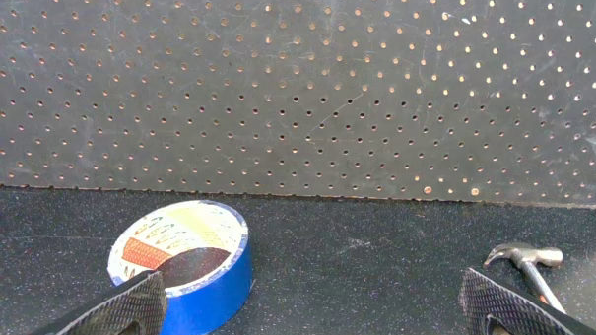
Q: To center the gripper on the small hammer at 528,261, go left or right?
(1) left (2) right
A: 2
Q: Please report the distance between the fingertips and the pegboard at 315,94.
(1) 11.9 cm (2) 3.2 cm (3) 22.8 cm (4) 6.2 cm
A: 3
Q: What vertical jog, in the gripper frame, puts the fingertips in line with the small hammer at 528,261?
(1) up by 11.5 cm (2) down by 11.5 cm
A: 2
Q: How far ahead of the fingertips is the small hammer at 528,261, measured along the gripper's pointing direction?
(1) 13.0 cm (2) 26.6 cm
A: 1
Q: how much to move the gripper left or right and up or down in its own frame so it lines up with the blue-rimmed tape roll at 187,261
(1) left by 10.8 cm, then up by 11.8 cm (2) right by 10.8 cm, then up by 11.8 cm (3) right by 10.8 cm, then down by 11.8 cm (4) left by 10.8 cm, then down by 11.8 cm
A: 4
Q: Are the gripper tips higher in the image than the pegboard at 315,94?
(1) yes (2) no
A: 2
